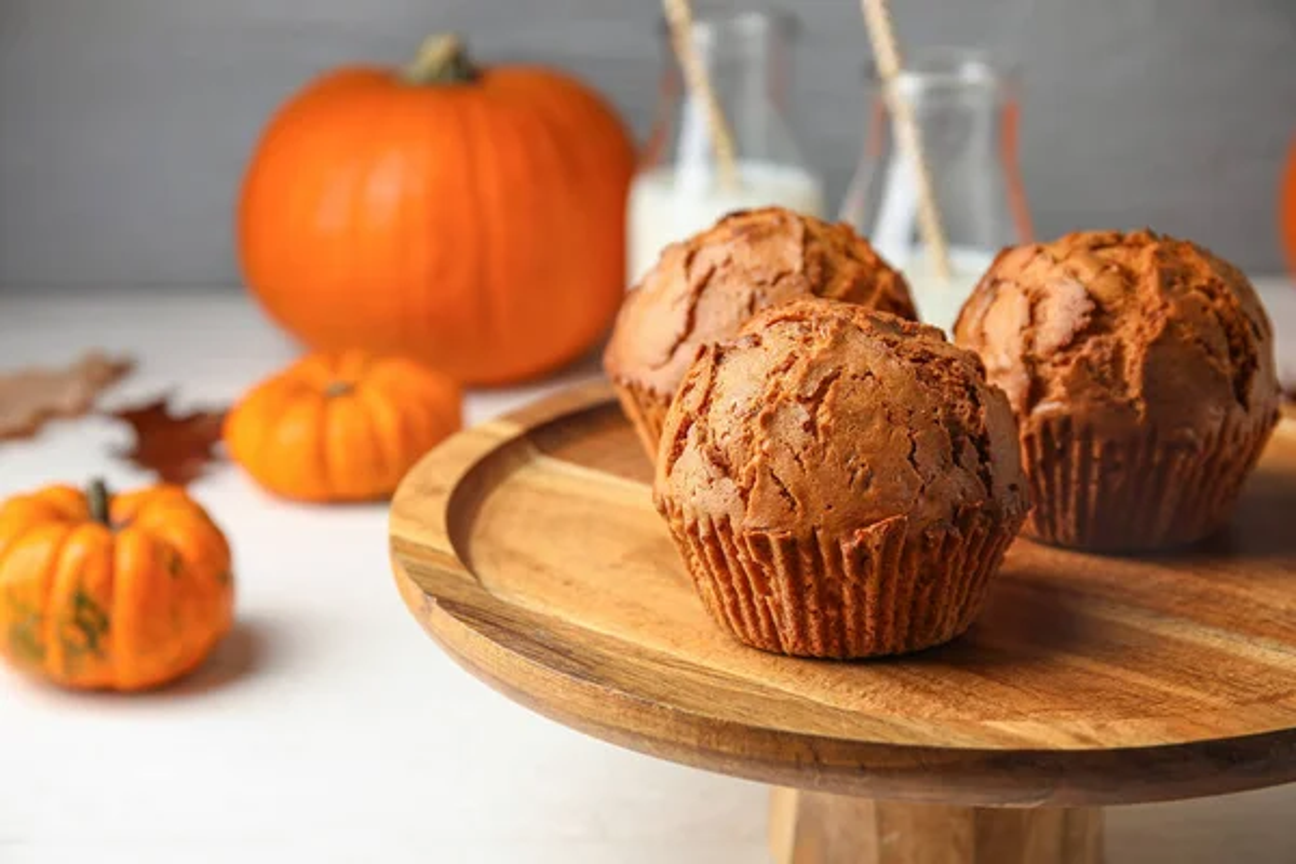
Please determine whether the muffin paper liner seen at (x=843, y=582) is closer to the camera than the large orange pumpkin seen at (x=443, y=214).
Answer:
Yep.
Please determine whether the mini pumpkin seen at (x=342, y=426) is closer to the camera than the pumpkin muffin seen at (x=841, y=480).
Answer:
Nope.
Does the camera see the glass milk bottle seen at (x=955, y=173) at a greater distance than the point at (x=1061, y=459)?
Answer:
Yep.
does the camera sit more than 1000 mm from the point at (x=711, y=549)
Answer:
Nope.
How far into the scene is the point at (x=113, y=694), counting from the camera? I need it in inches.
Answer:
32 in.
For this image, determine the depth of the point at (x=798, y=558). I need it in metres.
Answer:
0.67 m.
